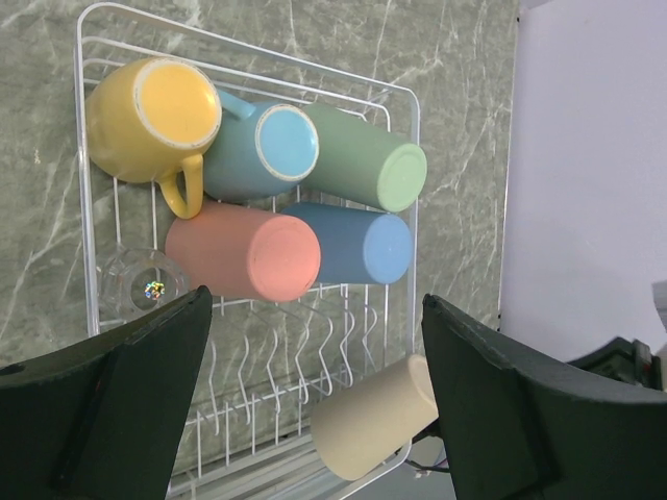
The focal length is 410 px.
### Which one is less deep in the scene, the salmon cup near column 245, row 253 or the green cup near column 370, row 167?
salmon cup

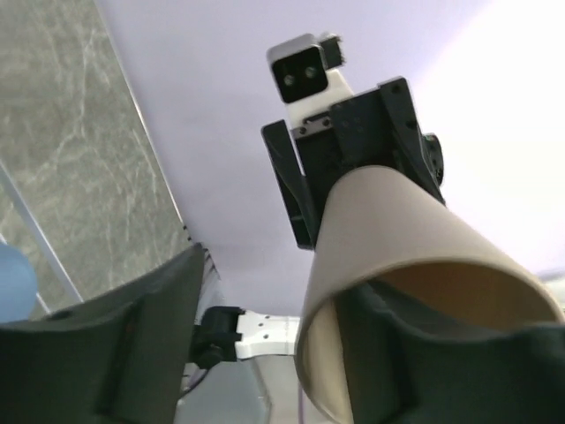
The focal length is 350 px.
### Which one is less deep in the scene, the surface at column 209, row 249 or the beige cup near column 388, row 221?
beige cup near column 388, row 221

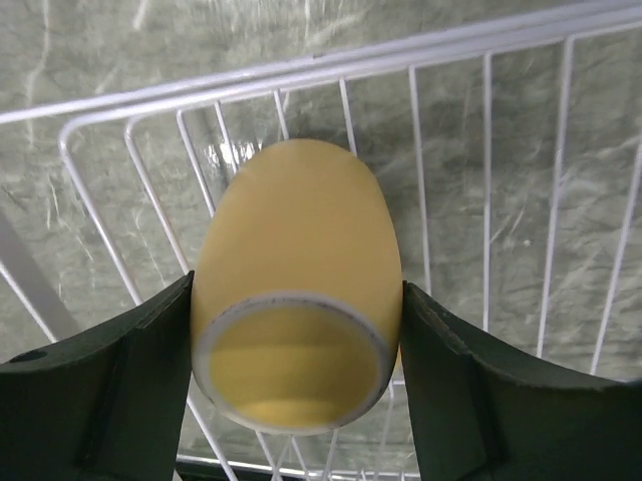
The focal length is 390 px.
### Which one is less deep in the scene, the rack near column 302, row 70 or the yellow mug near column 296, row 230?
yellow mug

